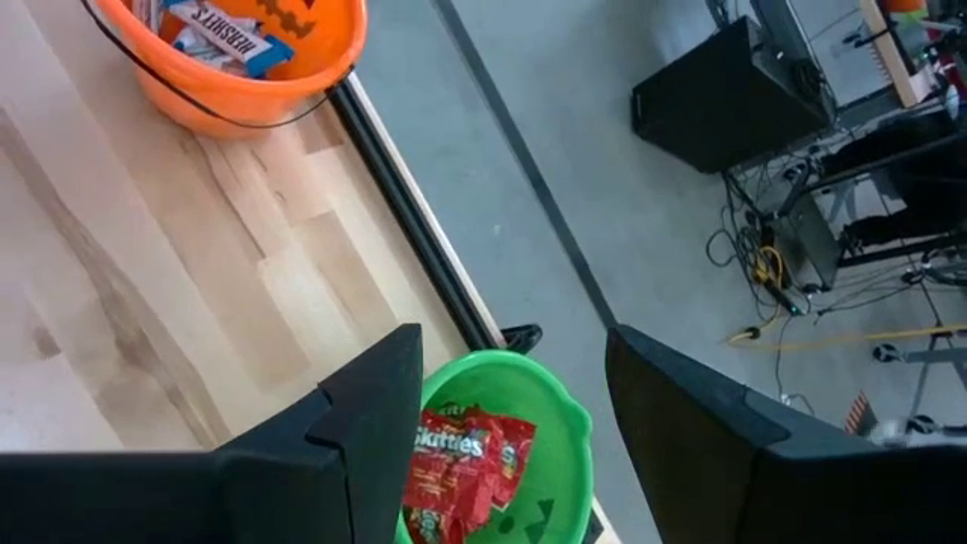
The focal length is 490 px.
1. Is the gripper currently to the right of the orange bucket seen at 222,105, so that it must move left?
Yes
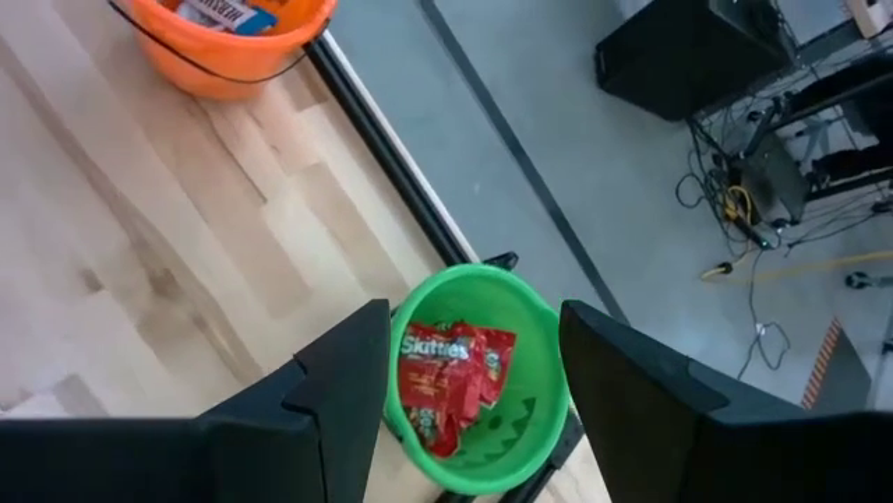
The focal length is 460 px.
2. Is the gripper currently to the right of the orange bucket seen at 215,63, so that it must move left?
Yes
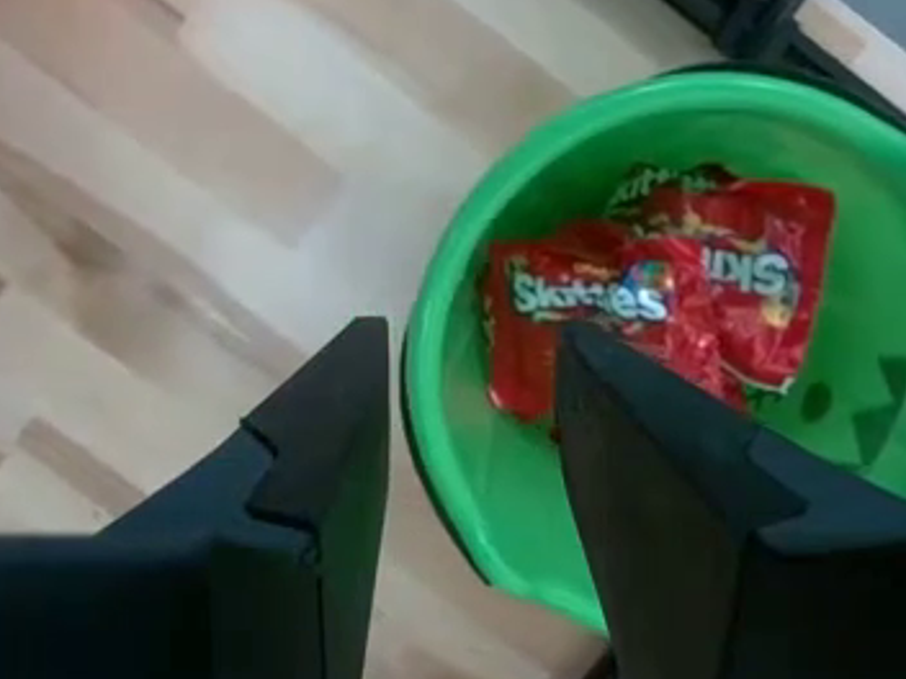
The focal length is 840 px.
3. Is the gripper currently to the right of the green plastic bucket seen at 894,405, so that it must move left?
No
